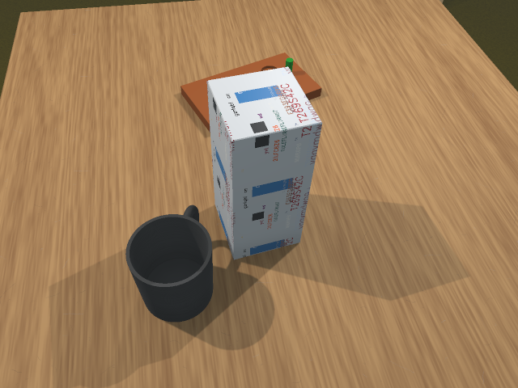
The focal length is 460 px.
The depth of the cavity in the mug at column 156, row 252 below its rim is 8.2cm.
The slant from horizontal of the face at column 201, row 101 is 0°.
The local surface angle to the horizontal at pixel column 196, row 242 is 88°.
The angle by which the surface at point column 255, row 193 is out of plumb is 0°.
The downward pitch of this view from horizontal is 51°.
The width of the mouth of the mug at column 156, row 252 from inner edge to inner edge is 8.1cm.
